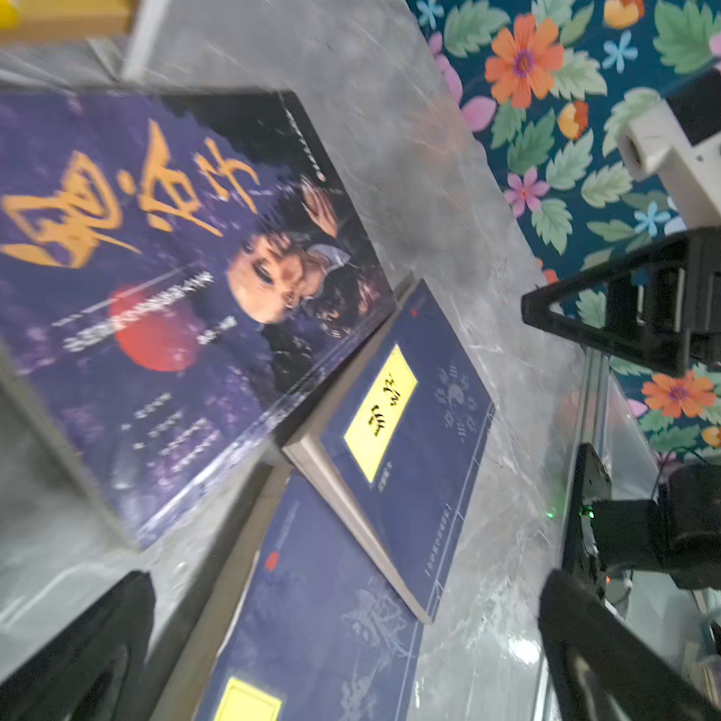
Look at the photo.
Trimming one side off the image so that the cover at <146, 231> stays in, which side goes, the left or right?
Right.

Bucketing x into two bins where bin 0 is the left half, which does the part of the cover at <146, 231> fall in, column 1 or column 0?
Column 0.

